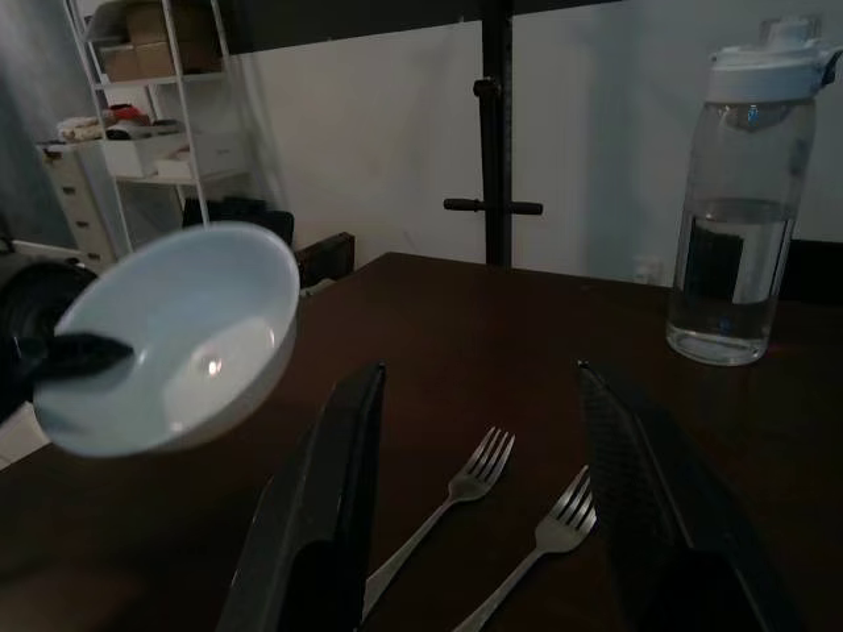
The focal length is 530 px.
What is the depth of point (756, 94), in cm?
29.8
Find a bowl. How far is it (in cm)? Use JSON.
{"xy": [186, 336], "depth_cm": 33.5}
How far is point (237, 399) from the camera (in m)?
0.242
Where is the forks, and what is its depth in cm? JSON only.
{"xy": [448, 500], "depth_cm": 29.0}
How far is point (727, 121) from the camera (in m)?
0.317
